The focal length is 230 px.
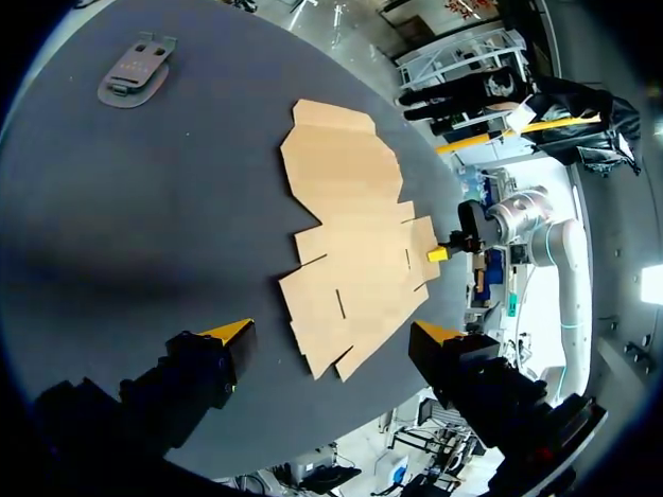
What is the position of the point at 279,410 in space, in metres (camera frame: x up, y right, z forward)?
(-0.198, -0.063, 0.215)

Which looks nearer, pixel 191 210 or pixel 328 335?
pixel 191 210

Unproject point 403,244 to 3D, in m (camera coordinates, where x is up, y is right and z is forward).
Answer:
(0.008, 0.135, 0.405)

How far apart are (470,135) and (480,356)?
4221mm

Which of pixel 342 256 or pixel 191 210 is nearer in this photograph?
pixel 191 210

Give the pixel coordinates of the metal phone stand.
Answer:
(136, 74)

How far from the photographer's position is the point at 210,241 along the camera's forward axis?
18.9 centimetres

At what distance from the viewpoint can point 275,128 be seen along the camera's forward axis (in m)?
0.241

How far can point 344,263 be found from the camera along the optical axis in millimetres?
299

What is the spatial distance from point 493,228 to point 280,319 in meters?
0.452

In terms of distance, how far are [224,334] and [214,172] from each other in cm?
17.1

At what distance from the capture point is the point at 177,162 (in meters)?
0.166

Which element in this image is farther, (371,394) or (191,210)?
(371,394)

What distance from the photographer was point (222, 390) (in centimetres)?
6.4

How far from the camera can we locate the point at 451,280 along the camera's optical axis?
1.937 ft

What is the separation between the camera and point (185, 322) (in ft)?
0.539

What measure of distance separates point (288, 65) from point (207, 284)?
0.328 m

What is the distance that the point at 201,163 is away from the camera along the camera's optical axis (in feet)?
0.600
